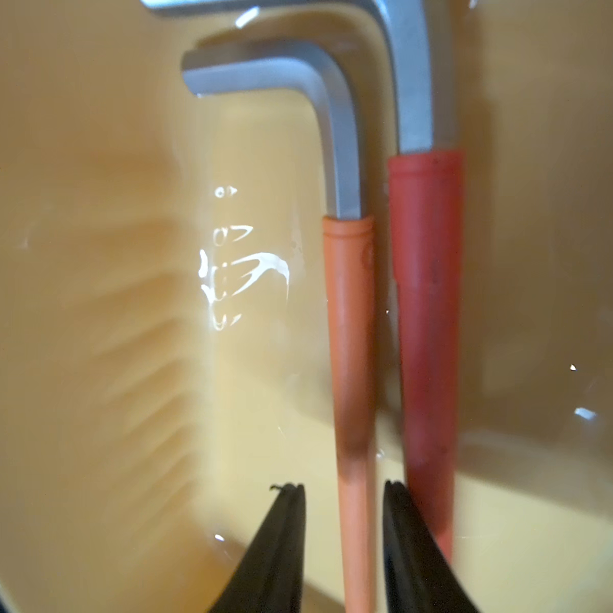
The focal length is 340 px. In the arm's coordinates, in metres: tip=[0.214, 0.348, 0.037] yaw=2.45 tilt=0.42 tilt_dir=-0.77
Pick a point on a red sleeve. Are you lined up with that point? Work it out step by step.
Red sleeve: pixel (426, 292)
Where the gripper would land: (349, 496)
Gap right in the image ≈ 0.016 m
Gap up in the image ≈ 0.061 m
Image right, in the arm's axes = (cos(yaw), sin(yaw)) = (cos(2.45), sin(2.45)) = (-0.770, 0.638)
Image up, in the arm's axes = (-sin(yaw), cos(yaw)) = (-0.638, -0.770)
Move = gap right * image right + gap up * image up = 0.016 * (-0.770, 0.638) + 0.061 * (-0.638, -0.770) = (-0.051, -0.037) m
Target = tip + move = (0.214, 0.348) + (-0.051, -0.037) = (0.163, 0.311) m
Length of the move = sqrt((-0.051)^2 + (-0.037)^2) = 0.063 m
Lined up (within 0.02 m)? 0.063 >= 0.02, so no
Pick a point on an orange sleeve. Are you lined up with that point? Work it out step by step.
Orange sleeve: pixel (350, 318)
Where the gripper would land: (349, 496)
Gap right in the image ≈ -0.001 m
Gap up in the image ≈ 0.051 m
Image right, in the arm's axes = (cos(yaw), sin(yaw)) = (cos(2.45), sin(2.45)) = (-0.770, 0.638)
Image up, in the arm's axes = (-sin(yaw), cos(yaw)) = (-0.638, -0.770)
Move = gap right * image right + gap up * image up = -0.001 * (-0.770, 0.638) + 0.051 * (-0.638, -0.770) = (-0.032, -0.040) m
Target = tip + move = (0.214, 0.348) + (-0.032, -0.040) = (0.182, 0.308) m
Length of the move = sqrt((-0.032)^2 + (-0.040)^2) = 0.051 m
Lined up (within 0.02 m)? 0.051 >= 0.02, so no
